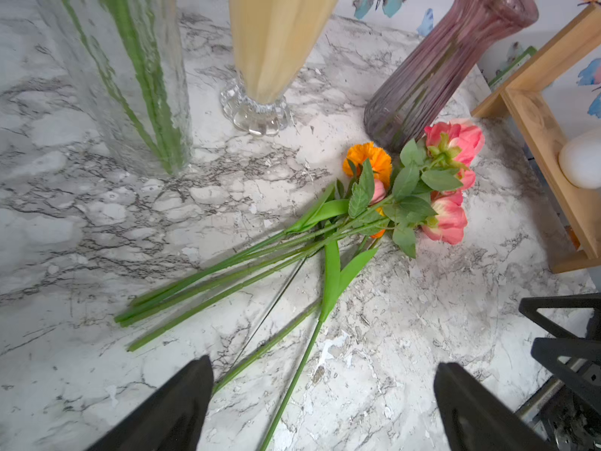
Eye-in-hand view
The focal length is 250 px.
Identify the one closer to the camera: the spot at pixel [514, 382] or the spot at pixel [115, 64]. -> the spot at pixel [115, 64]
Checking: how far is the spot at pixel [178, 176] from my camera right now in mm? -> 300mm
Has the spot at pixel [533, 197] got more than 400mm of space between it and the camera? Yes or no? -> yes
How much extra depth does the spot at pixel [519, 192] have over the spot at pixel [476, 308] in mm? -> 145mm
What's the camera's distance to the spot at pixel [154, 226] in mm? -> 274mm
How far do you reckon the spot at pixel [115, 64] is from the spot at pixel [154, 226] in mm? -> 143mm
